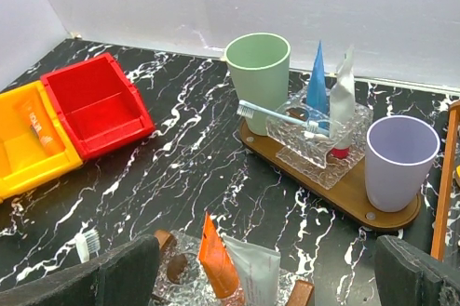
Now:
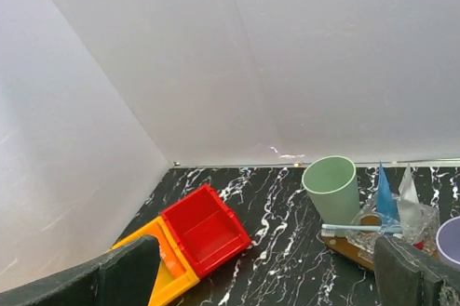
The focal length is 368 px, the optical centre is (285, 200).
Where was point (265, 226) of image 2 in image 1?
[175, 116]
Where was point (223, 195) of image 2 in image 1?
[129, 77]
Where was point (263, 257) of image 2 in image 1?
[166, 148]
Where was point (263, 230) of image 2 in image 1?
[172, 120]
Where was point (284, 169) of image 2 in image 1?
[208, 61]
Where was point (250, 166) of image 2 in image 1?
[169, 51]
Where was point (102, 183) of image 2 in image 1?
out of view
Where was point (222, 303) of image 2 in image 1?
[107, 193]
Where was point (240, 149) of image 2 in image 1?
[159, 28]
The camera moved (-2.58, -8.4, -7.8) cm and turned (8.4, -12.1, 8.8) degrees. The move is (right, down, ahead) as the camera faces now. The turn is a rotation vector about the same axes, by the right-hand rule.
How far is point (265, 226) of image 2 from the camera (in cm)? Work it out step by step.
Same point in image 1: (175, 116)
Lens distortion: small
Corrected for the turn = (175, 116) rotated by (-8.4, 12.1, -8.8) degrees = (250, 184)
Disparity in y = 184 - 226 = -42 px
Pixels from centre = 184 - 200 = -16 px
Depth = (focal length × move down - pixels from centre × move ahead) / disparity = (368 × (-8.4) - (-16) × (-7.8)) / (-42) = (-3091.2 - 124.8) / (-42) = -3216 / (-42) = 76.6 cm
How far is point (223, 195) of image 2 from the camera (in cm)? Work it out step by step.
Same point in image 1: (129, 77)
Lens distortion: small
Corrected for the turn = (129, 77) rotated by (-8.4, 12.1, -8.8) degrees = (206, 157)
Disparity in y = 157 - 195 = -38 px
Pixels from centre = 157 - 200 = -43 px
Depth = (focal length × move down - pixels from centre × move ahead) / disparity = (368 × (-8.4) - (-43) × (-7.8)) / (-38) = (-3091.2 - 335.4) / (-38) = -3426.6 / (-38) = 90.2 cm
